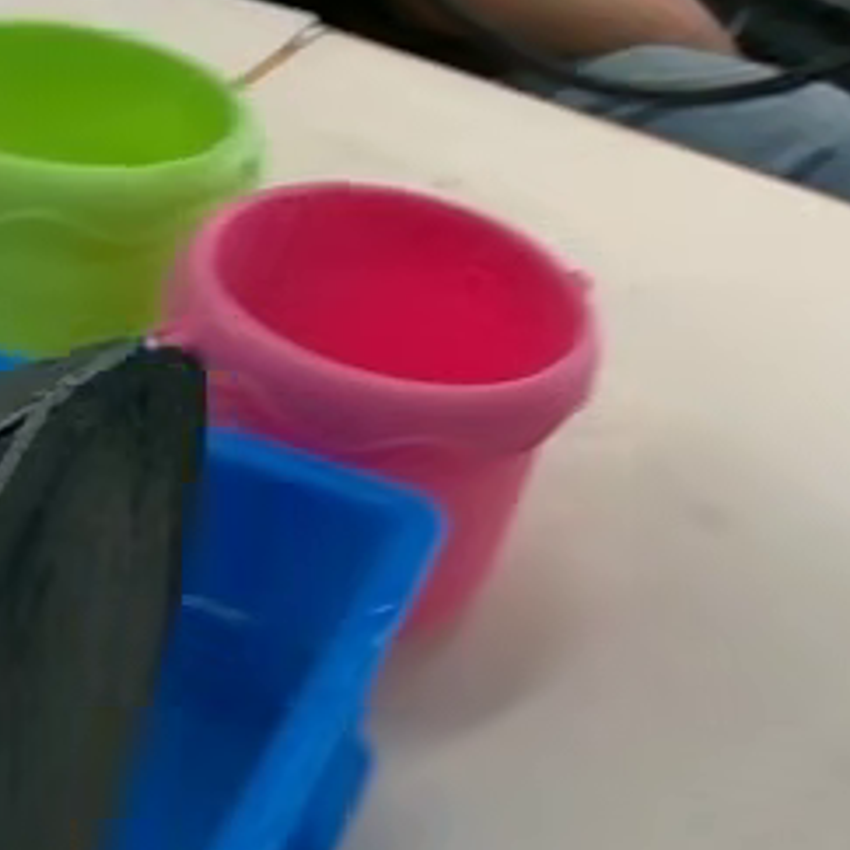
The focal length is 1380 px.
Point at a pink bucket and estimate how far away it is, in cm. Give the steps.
Location: (376, 330)
Edges: (252, 198), (527, 482)
Apparent size = sqrt((527 - 252)**2 + (482 - 198)**2) = 395 px
True size ~ 10.1 cm
Distance = focal length * true size / apparent size = 1380 * 10.1 / 395 = 35.3 cm
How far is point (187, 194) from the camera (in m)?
0.364
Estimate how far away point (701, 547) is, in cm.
42.6
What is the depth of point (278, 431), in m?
0.314
